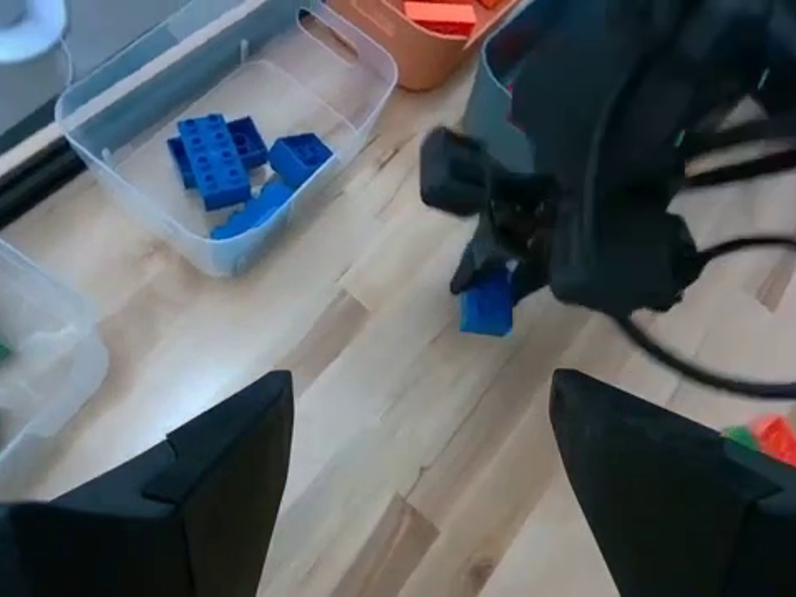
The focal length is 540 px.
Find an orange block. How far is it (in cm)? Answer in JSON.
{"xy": [773, 431], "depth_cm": 41.3}
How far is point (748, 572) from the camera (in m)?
0.058
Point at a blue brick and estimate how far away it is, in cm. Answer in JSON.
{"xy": [221, 174], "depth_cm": 35.9}
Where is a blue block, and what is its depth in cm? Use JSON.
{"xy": [297, 156], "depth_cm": 39.6}
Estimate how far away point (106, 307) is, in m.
0.362
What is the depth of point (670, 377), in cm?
43.4
